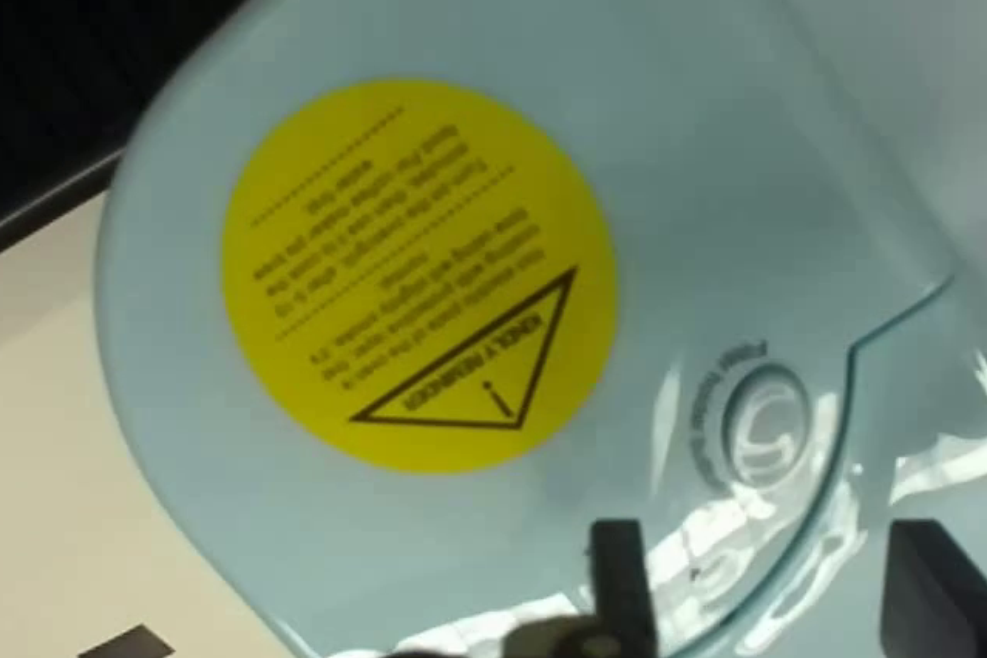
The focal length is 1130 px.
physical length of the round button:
2 centimetres.
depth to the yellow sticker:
18 centimetres.
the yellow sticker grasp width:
6 centimetres.
